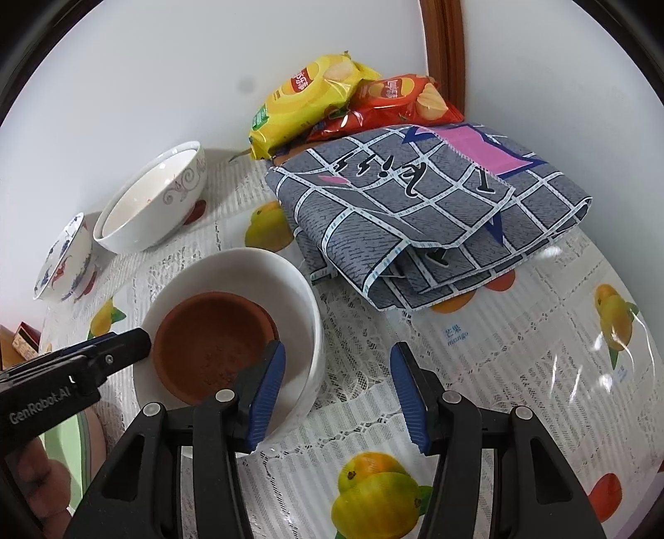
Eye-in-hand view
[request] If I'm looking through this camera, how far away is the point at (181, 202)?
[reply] 0.240 m.
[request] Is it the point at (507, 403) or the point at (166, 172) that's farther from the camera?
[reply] The point at (166, 172).
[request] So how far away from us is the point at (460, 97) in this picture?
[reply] 0.362 m.
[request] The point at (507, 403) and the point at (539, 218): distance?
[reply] 0.147 m.
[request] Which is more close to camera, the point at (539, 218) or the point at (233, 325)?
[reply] The point at (233, 325).
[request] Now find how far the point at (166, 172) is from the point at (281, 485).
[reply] 0.430 m.
